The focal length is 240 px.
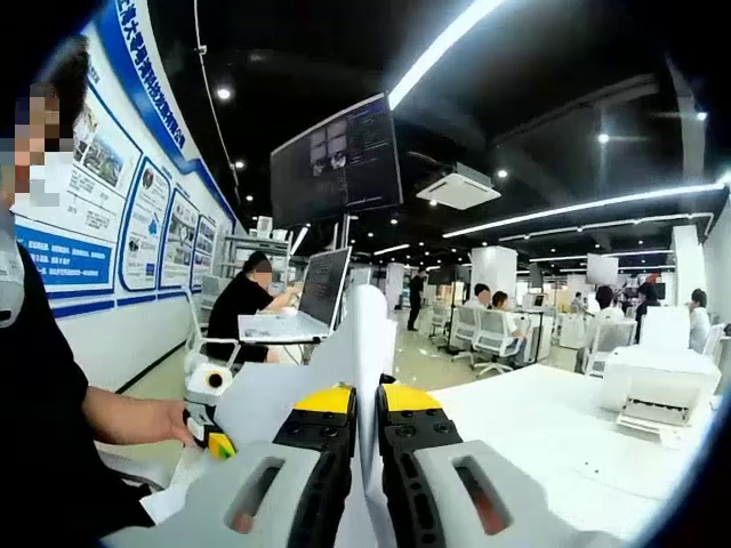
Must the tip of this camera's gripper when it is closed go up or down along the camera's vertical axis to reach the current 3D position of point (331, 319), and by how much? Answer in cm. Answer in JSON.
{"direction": "down", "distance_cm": 5.8}

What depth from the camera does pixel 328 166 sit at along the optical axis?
71.6 cm

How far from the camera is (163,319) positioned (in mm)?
1928

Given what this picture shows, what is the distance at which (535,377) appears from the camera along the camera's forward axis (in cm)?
66.3

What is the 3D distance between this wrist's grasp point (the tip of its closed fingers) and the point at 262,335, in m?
0.526

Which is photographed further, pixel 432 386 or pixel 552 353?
pixel 552 353

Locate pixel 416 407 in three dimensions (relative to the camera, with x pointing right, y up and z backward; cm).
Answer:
(2.0, -5.4, -8.8)

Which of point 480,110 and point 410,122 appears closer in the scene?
point 480,110

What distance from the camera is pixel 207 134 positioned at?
214.8 centimetres

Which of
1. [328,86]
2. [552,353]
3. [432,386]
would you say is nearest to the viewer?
[328,86]

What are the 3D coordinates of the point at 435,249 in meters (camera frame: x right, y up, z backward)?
(1.632, 0.662, -5.504)

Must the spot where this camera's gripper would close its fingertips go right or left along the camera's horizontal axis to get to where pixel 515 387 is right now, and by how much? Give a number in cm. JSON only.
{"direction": "right", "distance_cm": 46.3}

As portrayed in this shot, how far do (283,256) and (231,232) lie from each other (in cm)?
156.0

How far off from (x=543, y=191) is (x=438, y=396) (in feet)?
12.923

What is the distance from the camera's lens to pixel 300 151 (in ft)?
2.574

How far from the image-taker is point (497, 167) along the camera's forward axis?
2740mm

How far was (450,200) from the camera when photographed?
3455 mm

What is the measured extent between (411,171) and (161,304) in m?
3.668

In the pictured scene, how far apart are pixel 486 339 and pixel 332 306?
9.262 ft

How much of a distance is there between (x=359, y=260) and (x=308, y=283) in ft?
14.751

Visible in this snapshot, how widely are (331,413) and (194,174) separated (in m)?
3.390

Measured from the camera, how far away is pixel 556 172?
235.8cm

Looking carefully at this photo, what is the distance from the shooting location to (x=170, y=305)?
2113mm

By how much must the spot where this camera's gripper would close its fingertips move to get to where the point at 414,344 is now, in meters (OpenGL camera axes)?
(0.900, -1.233, -4.324)

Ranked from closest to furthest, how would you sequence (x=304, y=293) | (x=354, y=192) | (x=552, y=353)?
(x=354, y=192), (x=304, y=293), (x=552, y=353)

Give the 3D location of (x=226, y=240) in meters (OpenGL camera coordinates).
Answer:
(-2.977, 0.790, -4.460)

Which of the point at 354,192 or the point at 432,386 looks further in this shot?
the point at 432,386
